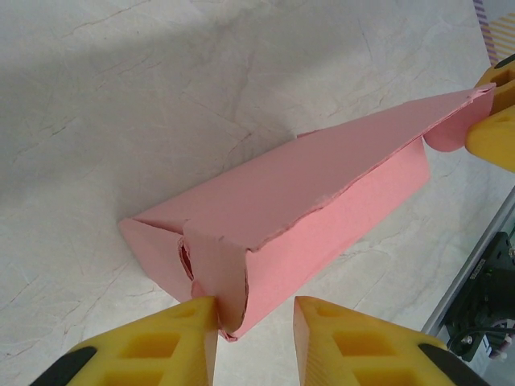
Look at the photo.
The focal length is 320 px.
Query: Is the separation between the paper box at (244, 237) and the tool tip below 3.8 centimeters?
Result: yes
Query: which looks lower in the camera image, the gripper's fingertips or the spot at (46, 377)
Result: the spot at (46, 377)
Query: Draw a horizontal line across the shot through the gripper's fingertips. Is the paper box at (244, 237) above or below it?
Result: above
